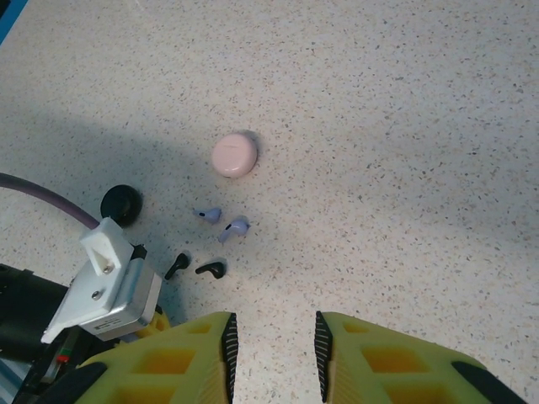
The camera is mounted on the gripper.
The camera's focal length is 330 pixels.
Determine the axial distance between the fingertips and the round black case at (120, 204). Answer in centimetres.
26.1 cm
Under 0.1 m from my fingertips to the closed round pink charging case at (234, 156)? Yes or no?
no
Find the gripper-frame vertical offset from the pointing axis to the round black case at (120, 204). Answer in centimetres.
9.0 cm down
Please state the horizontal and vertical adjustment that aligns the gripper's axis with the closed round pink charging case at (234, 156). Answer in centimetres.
4.0 cm to the left and 3.2 cm down
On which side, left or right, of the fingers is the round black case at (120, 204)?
left
